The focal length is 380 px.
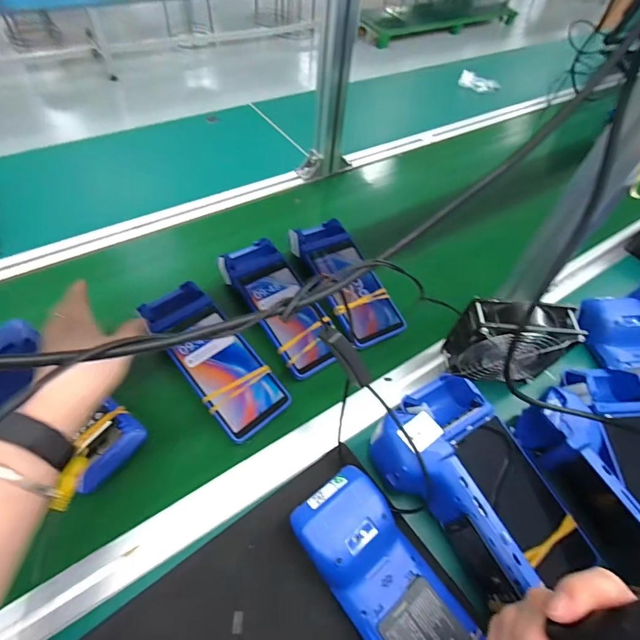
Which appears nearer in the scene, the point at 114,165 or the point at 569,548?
the point at 569,548

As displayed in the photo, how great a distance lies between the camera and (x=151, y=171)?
821mm

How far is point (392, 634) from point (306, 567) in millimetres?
86

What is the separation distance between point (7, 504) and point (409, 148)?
0.85 m

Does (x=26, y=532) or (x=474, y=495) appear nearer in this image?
(x=26, y=532)

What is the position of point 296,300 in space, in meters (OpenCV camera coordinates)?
(-0.016, -0.013, 0.253)

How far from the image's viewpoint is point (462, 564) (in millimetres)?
358

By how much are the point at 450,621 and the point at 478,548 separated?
0.06m

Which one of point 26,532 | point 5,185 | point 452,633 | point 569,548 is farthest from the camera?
point 5,185

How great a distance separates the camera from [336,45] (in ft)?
1.84

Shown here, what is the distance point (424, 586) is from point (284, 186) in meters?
0.64

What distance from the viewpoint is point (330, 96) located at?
618mm

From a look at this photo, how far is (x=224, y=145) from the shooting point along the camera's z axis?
866mm

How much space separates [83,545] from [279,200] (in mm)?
585

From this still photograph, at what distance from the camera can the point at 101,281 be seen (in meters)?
0.60

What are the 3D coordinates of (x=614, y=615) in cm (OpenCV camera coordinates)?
(13.3, 13.4, 17.0)

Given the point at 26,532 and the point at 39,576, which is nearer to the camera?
the point at 26,532

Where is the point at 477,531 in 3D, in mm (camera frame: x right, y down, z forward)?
(135, 182, 323)

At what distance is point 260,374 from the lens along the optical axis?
44.7 centimetres

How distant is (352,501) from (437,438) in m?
0.10

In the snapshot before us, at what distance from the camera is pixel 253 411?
1.396ft

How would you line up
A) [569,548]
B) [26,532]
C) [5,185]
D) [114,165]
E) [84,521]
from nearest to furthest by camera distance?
[26,532]
[84,521]
[569,548]
[5,185]
[114,165]

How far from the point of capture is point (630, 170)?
0.33m
